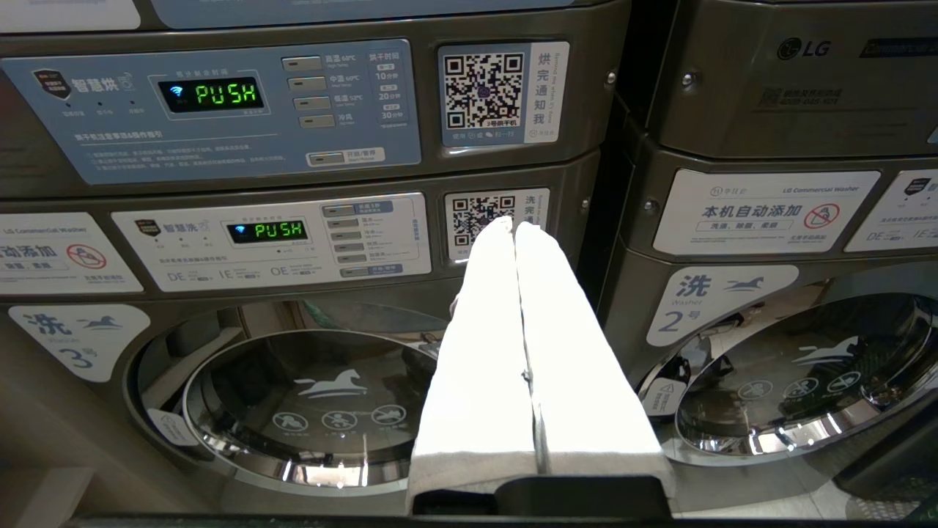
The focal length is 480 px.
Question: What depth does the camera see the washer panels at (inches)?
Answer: 18.3

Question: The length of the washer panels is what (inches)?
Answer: 11.3

